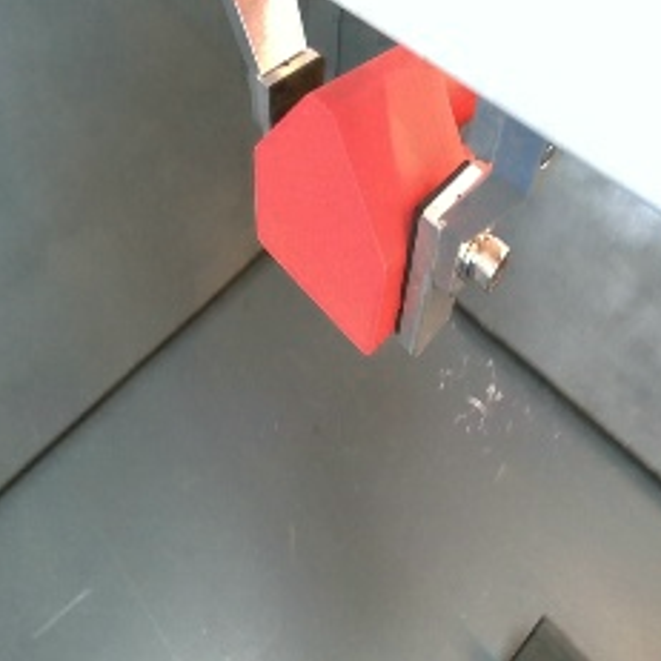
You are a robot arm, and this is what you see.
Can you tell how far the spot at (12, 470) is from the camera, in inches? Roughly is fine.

10 inches

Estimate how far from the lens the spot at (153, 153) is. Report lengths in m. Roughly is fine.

0.29 metres

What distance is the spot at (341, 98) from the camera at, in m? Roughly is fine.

0.12 metres

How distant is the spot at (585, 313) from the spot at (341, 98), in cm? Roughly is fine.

24 centimetres

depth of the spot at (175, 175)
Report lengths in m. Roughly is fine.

0.30 metres

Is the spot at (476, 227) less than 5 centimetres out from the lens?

no

